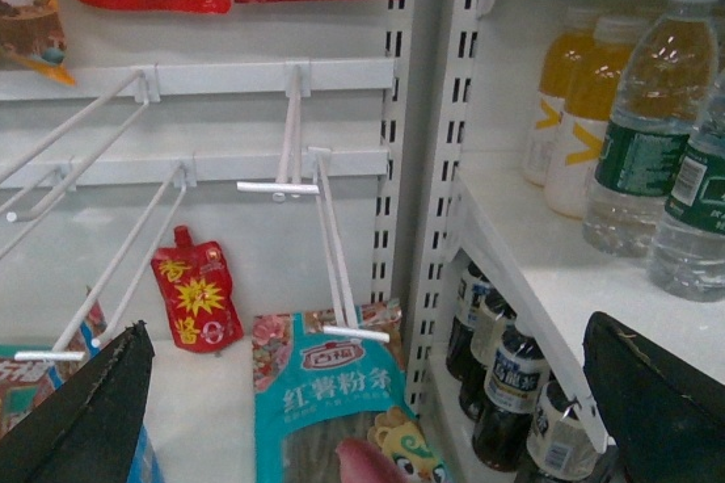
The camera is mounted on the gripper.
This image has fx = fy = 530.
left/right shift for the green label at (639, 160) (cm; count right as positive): 24.3
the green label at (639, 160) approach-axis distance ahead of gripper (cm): 30.7
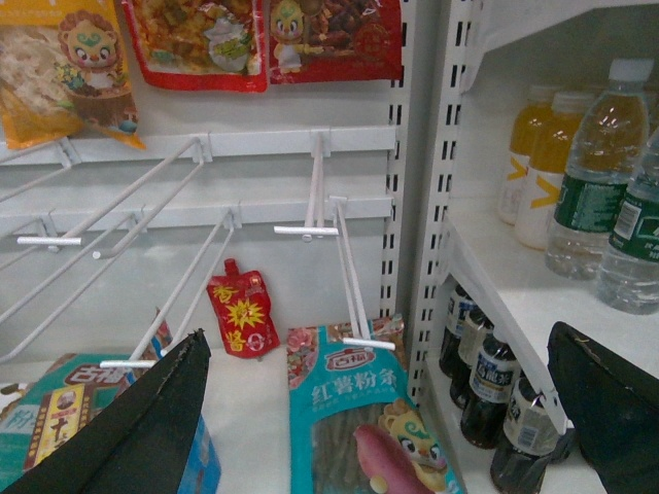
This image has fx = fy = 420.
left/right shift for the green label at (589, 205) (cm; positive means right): 24.1
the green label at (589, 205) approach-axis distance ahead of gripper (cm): 30.6
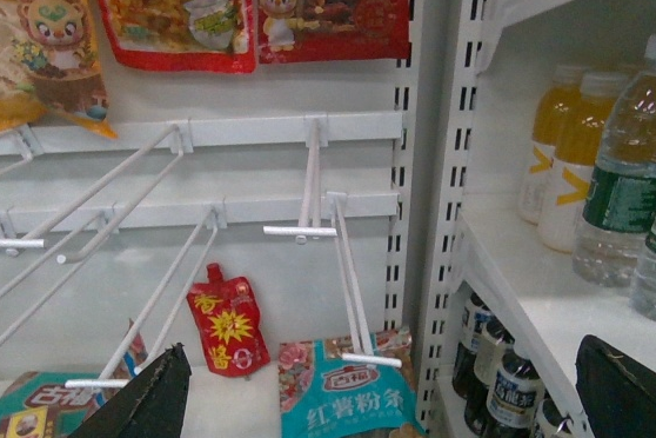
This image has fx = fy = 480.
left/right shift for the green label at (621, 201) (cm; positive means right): 24.0
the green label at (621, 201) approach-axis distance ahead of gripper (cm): 30.8
